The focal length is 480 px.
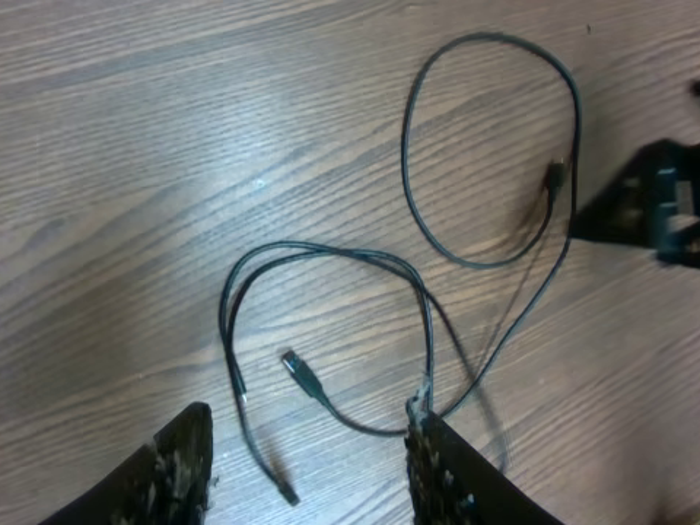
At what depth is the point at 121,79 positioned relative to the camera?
31.7cm

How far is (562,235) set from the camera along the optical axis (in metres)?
0.444

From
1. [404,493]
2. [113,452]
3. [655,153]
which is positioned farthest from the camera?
[404,493]

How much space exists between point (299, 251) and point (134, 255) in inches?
4.73

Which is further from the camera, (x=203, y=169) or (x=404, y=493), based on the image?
(x=404, y=493)

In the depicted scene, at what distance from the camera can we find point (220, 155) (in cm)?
34.2

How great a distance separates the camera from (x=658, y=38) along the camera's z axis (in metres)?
0.465

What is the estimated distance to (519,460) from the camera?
1.461 ft

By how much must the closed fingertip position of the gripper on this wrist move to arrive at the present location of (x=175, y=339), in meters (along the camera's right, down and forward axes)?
(-0.121, 0.022, 0.244)

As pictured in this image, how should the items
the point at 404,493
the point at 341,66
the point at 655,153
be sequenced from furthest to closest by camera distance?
1. the point at 404,493
2. the point at 341,66
3. the point at 655,153

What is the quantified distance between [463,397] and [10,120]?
1.328ft

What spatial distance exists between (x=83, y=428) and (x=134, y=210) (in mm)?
158

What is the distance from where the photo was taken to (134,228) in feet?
1.068

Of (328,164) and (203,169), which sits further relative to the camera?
(328,164)

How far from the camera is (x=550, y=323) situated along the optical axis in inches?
17.56

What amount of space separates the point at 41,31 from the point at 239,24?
0.435 feet

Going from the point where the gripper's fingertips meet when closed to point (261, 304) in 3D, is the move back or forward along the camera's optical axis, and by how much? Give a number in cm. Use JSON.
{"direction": "forward", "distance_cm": 26.3}

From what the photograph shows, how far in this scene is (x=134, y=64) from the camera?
1.048 feet

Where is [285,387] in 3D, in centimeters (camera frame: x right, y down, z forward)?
(-5.1, 9.8, 36.8)

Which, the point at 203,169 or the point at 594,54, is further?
the point at 594,54

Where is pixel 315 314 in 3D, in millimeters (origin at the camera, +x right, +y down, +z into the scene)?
(-28, 41, 372)

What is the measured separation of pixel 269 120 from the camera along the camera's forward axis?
0.352 m

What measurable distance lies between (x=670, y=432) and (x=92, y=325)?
556mm

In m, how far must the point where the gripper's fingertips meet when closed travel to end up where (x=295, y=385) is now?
0.285

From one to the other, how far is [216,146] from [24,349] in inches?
7.62

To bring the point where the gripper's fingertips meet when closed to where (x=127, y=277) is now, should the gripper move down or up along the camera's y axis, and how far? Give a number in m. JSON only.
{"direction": "up", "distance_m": 0.023}

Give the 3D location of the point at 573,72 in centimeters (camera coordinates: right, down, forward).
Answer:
(20.0, -17.1, 43.7)
